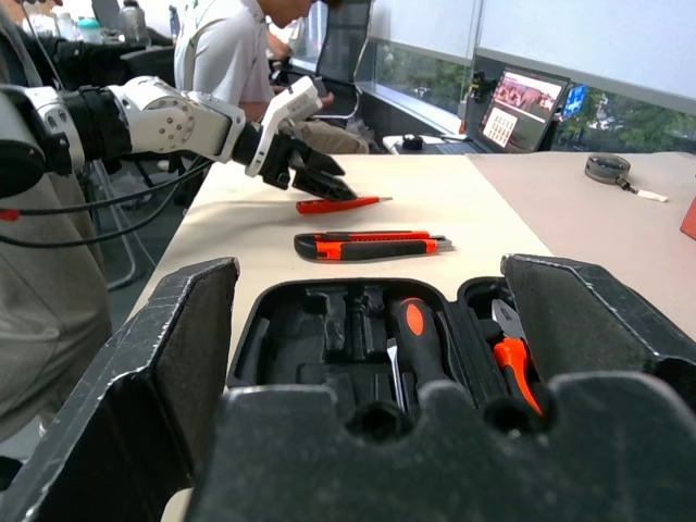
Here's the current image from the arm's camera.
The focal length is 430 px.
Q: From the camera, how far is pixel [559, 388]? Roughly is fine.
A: 0.05 m
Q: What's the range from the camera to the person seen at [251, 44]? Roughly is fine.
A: 1.02 m
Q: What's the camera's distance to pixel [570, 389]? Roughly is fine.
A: 0.05 m
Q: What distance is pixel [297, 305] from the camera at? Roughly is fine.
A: 0.32 m
